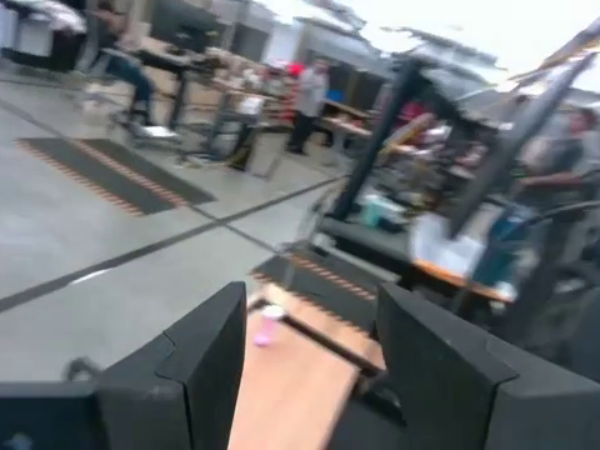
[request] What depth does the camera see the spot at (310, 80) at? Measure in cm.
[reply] approximately 484.5cm
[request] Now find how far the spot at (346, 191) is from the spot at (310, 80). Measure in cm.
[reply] approximately 417.5cm
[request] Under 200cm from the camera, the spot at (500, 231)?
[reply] yep
